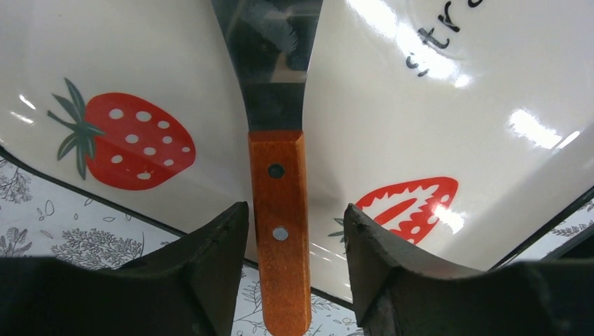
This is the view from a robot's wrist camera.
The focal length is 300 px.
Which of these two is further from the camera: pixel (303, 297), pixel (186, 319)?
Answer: Pixel (303, 297)
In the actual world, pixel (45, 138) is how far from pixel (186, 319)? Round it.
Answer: 13 centimeters
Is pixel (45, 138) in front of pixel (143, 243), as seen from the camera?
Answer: Yes
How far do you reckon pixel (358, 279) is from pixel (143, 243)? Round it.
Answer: 13 centimeters
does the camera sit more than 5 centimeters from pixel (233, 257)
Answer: Yes
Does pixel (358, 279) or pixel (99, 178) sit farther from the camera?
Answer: Pixel (99, 178)
